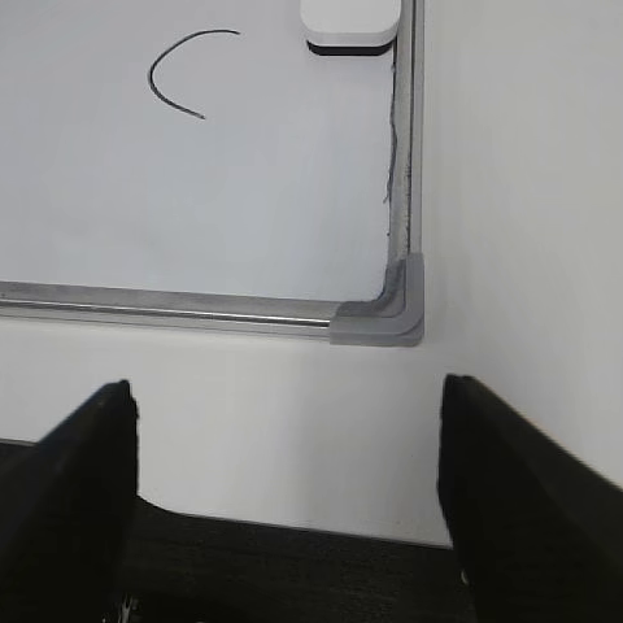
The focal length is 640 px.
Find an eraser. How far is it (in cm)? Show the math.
Position in the image: (351, 22)
Endpoints: (305, 28), (397, 28)
Size in the image = 397 - 305 = 92 px
Physical size: about 5.3 cm
Distance = focal length * physical size / size in the image = 640 * 5.3 / 92 = 36.9 cm
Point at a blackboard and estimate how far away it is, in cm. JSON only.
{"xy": [383, 319], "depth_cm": 30.0}
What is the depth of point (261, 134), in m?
0.367
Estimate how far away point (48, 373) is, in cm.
31.2
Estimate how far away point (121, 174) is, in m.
0.361
